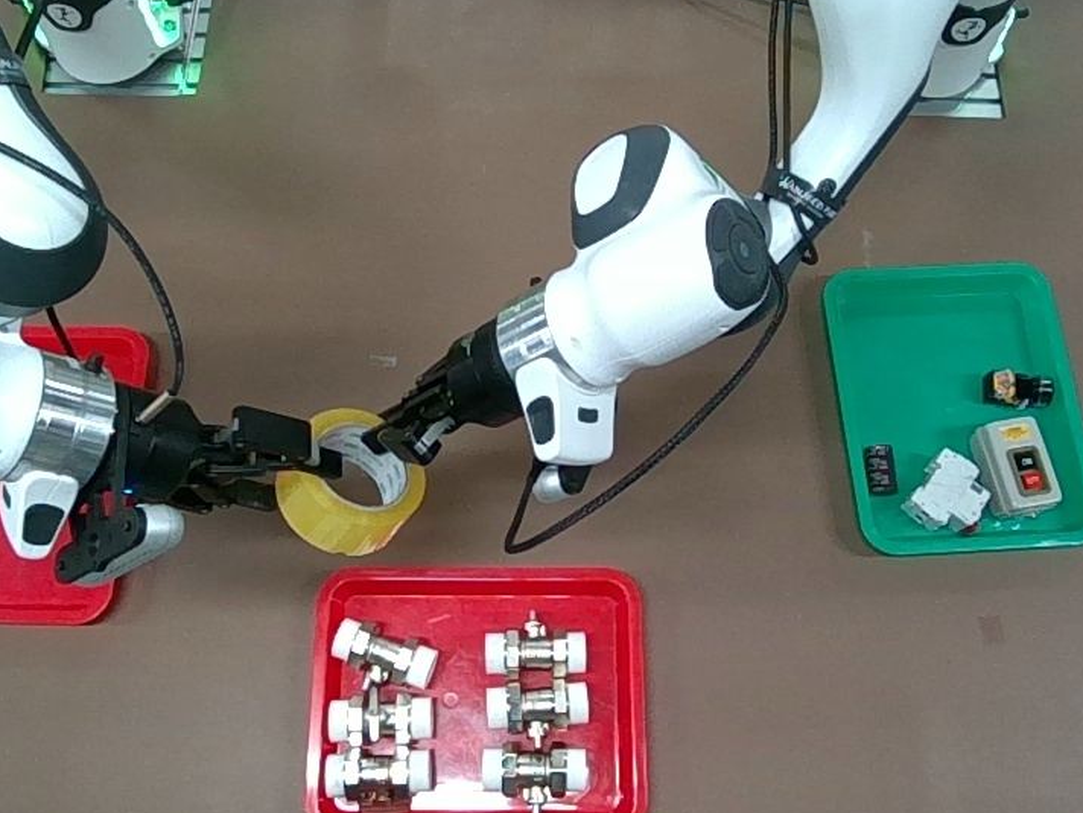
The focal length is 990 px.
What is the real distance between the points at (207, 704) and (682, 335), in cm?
67.8
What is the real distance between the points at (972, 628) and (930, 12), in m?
0.66
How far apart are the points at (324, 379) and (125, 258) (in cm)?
29.4
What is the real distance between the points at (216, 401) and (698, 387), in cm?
55.3
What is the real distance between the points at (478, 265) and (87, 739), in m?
0.67
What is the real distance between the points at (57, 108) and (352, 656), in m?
0.81
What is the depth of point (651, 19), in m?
1.28
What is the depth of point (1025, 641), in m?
1.04
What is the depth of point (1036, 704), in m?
1.02
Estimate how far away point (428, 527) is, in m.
1.08
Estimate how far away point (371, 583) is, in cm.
104.3
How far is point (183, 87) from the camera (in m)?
1.27
